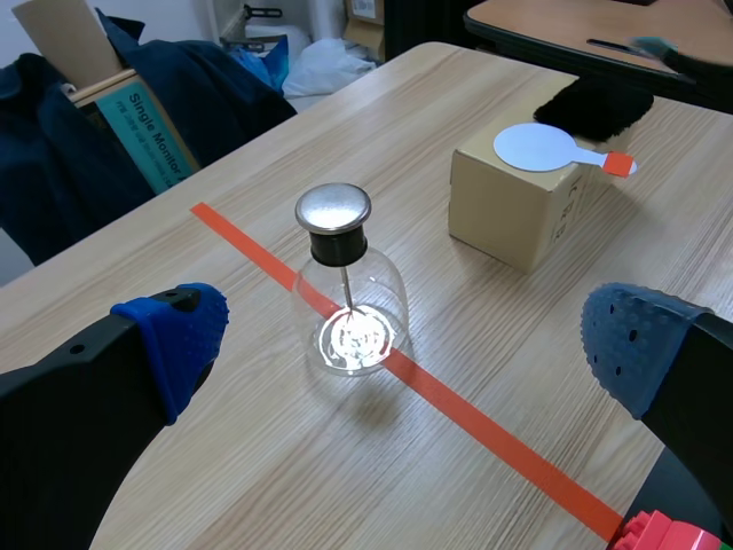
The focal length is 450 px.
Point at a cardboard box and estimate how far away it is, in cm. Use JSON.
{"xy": [510, 212], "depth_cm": 39.7}
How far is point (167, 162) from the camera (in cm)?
63.4
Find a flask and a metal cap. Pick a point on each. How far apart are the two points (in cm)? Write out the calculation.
Flask: pixel (349, 297), depth ≈ 32.5 cm
Metal cap: pixel (332, 209), depth ≈ 28.5 cm
Offset across the image ≈ 5.8 cm
Depth offset = 32.5 − 28.5 = 4.0 cm
Distance = √(offset across the image² + depth offset²) = √(5.8² + 4.0²) = 7.0 cm
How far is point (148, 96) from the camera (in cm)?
58.7
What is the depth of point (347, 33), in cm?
225.7
